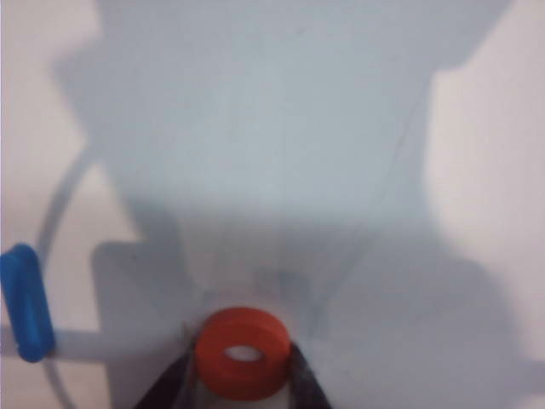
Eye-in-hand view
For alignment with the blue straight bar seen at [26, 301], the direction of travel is left.
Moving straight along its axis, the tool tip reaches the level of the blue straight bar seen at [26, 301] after 0.5 cm.
